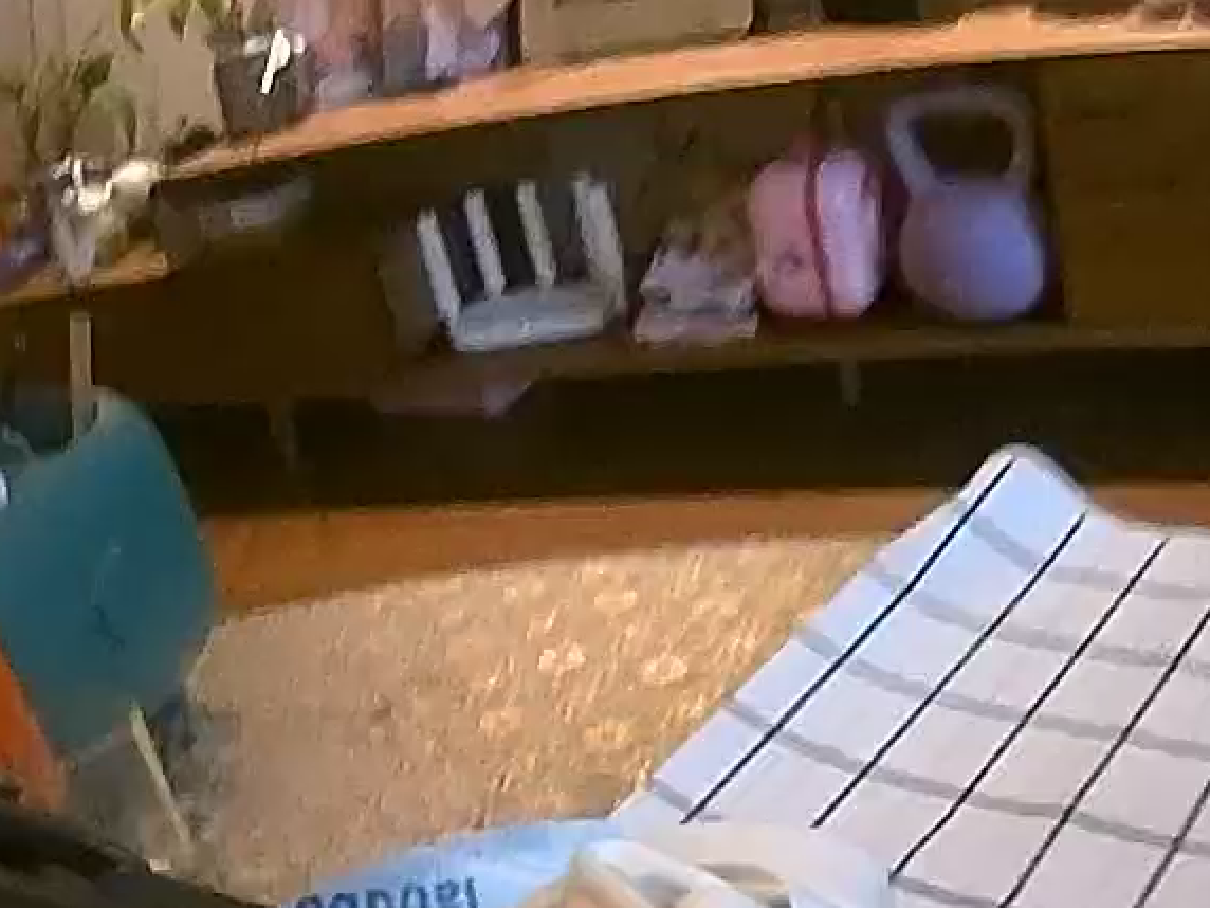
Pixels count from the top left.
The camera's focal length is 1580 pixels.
Q: Within the frame, could more equal-width items be lined up side by side to the right of the purple kettlebell than to its left?
A: No.
Q: To grab the purple kettlebell, should the gripper move toward the left or right side of the image?
A: Right.
